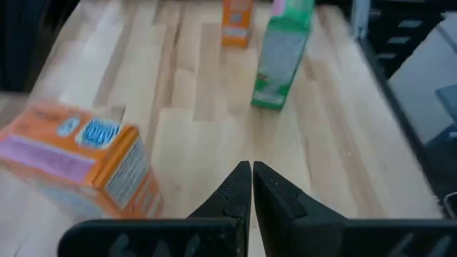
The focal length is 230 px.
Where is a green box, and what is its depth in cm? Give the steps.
Position in the image: (286, 35)
Endpoints: (263, 46), (300, 57)
Span in pixels = sqrt((300 - 263)^2 + (57 - 46)^2) = 39 px
Physical span ≈ 3.9 cm
Distance = focal length * physical span / span in pixels = 230 * 3.9 / 39 = 23.0 cm
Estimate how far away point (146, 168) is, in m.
0.160
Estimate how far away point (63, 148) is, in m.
0.124
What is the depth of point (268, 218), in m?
0.076
